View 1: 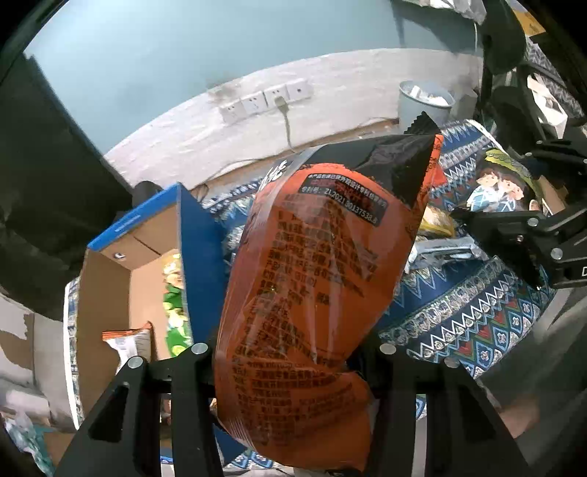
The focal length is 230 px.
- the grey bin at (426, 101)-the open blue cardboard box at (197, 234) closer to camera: The open blue cardboard box
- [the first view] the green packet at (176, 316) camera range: 19 cm
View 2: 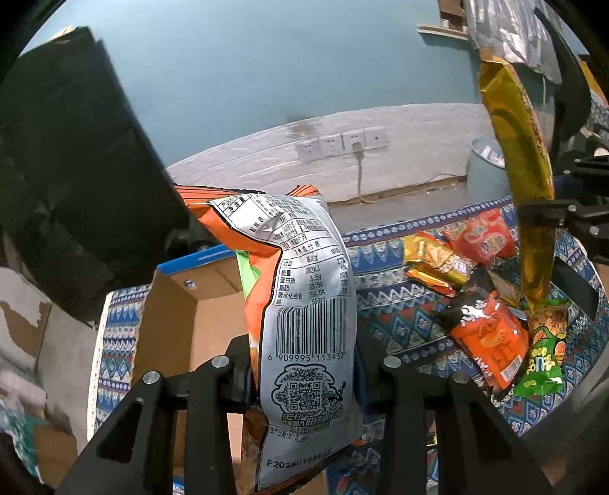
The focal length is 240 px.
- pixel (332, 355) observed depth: 7 cm
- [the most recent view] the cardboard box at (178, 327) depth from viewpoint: 33 cm
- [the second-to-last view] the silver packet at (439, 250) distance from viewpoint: 24 cm
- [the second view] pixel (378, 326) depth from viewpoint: 29 cm
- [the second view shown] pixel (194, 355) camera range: 33 cm
